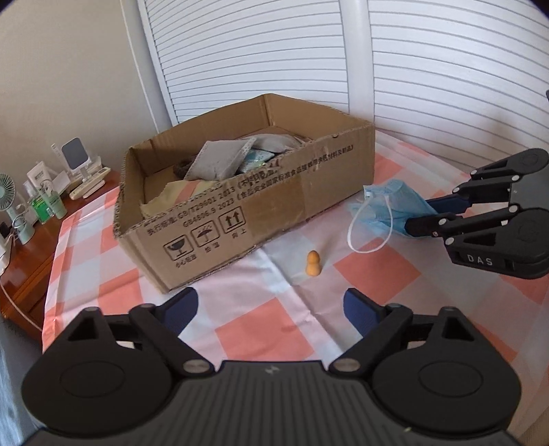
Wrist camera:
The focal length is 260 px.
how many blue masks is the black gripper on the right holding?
one
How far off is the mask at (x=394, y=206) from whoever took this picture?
Approx. 7.7in.
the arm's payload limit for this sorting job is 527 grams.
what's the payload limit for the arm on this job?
the payload limit is 527 grams.
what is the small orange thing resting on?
table
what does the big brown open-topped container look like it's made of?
it looks like it's made of cardboard.
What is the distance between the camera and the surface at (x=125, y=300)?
Approx. 8.6in.
